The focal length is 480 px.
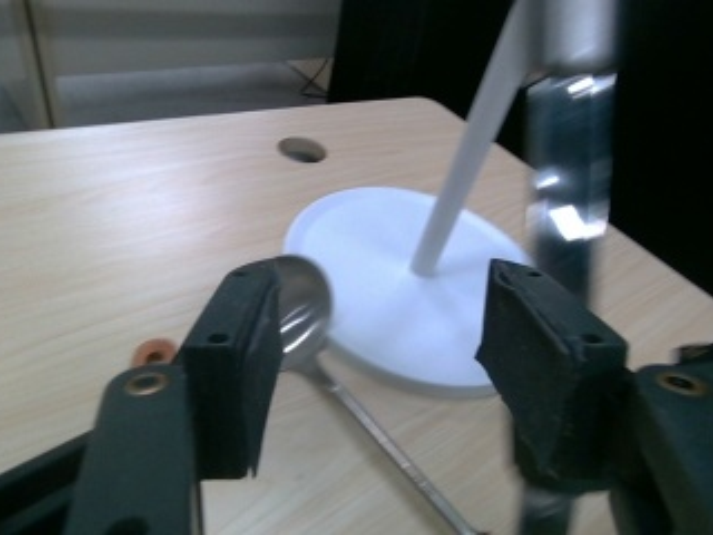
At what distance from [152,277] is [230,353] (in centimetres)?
26.3

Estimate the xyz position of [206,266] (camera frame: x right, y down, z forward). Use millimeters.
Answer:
(-103, -1, 327)

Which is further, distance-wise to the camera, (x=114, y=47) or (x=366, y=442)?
(x=114, y=47)

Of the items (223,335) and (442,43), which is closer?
(223,335)

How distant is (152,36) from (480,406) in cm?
144.7

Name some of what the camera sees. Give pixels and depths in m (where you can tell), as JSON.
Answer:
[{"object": "spoon", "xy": [304, 308], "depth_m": 0.282}, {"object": "orange handle", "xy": [152, 355]}]

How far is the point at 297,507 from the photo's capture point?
0.749 ft

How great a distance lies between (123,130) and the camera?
42.3cm

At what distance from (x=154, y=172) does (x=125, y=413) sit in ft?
1.206

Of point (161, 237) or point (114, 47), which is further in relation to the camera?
point (114, 47)

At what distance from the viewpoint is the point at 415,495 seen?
24.7 cm

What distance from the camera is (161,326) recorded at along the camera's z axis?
0.926ft

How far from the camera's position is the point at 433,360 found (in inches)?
11.89

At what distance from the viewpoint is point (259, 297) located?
8.8 cm

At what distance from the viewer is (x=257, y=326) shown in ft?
0.270

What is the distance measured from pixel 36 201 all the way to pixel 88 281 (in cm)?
9.3

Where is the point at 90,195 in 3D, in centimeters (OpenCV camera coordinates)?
(-20.0, -5.4, 35.1)

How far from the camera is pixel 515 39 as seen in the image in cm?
24.6
